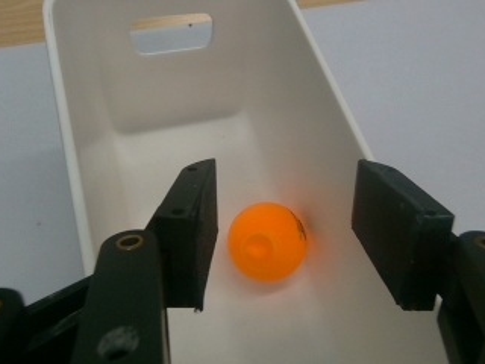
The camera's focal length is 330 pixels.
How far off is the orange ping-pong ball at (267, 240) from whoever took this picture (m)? 0.164 meters
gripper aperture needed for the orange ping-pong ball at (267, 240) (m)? 0.039 meters
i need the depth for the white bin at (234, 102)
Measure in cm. 21.6 centimeters
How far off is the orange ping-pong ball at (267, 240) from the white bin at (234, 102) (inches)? 3.9 inches
